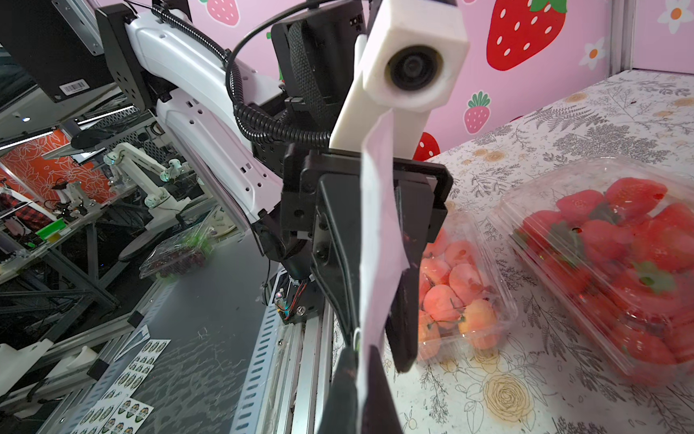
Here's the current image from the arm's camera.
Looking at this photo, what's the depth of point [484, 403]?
0.254m.
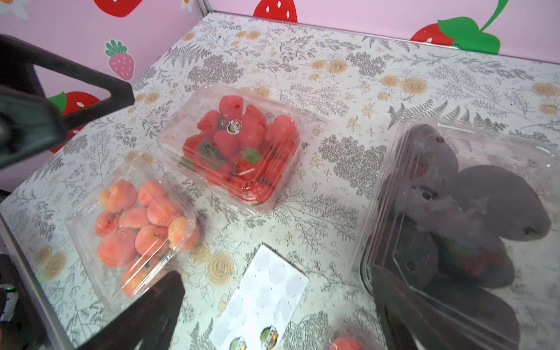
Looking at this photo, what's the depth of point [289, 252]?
0.267m.
